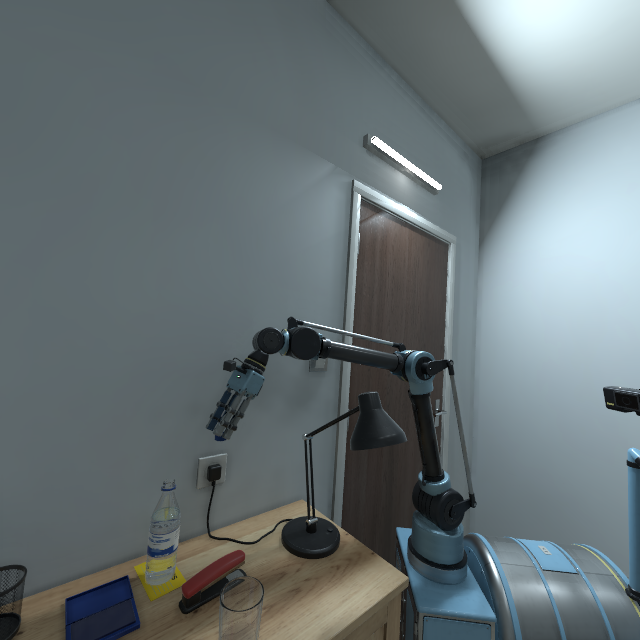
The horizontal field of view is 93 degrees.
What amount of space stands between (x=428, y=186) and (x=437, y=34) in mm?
605

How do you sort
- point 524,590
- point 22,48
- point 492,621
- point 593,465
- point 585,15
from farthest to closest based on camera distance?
point 593,465
point 585,15
point 524,590
point 492,621
point 22,48

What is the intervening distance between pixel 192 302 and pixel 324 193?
66.6 centimetres

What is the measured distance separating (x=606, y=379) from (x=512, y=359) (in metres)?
0.43

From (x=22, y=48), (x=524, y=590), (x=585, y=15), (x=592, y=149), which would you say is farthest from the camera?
(x=592, y=149)

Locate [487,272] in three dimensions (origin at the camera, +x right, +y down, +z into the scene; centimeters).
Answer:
(111.6, -31.6, 202.9)

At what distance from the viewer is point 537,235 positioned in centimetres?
183.0

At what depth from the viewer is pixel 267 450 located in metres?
1.01

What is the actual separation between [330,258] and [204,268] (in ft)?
1.65

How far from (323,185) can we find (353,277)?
0.38m

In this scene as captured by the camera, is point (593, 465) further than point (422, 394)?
Yes

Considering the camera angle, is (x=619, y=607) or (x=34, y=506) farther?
(x=619, y=607)

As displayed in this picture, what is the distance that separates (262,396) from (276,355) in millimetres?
142

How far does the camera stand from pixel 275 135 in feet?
3.42

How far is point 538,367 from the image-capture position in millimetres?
1765

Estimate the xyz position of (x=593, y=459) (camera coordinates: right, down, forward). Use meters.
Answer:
(1.392, 0.710, 1.551)

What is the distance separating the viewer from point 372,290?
4.488 feet

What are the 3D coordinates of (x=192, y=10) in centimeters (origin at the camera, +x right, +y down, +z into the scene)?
(-36.3, -88.1, 86.7)

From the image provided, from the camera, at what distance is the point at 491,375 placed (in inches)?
76.83

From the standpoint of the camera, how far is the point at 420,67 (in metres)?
1.46

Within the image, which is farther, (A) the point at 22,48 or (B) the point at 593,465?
(B) the point at 593,465

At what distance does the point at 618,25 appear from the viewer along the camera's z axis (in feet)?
3.99

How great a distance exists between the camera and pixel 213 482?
2.848 ft
